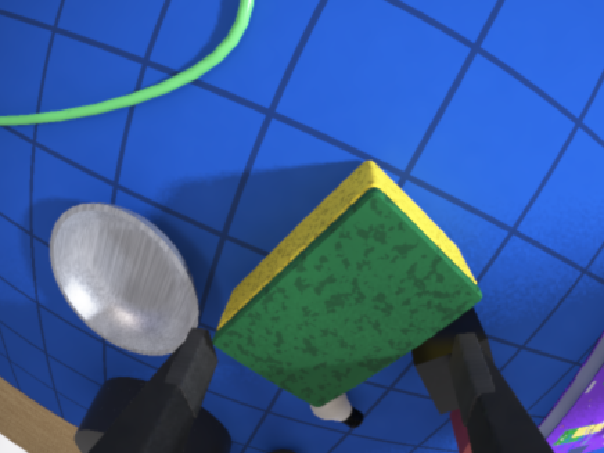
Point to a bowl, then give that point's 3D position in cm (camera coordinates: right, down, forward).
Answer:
(123, 277), at (-9.2, 2.6, 16.9)

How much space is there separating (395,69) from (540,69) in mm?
60

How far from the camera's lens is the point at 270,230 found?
152 mm

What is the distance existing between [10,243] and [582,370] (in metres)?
0.382

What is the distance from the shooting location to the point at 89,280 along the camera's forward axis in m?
0.169

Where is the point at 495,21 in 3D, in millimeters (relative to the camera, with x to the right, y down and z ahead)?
(69, -76, 103)

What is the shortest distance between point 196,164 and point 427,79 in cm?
9.6

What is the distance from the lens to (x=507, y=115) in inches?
4.65

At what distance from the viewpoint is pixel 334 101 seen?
12.5 centimetres

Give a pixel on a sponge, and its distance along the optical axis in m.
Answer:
[347, 291], 0.117 m

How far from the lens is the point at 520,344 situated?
0.168 meters

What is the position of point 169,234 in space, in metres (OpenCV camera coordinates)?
(-0.061, 0.004, 0.159)

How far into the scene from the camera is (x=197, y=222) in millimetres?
154

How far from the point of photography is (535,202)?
13.2cm

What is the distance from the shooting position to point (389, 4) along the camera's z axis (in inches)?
4.21

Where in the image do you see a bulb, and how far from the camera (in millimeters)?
(340,412), 175 millimeters

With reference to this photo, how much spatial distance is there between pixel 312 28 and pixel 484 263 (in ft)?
0.406
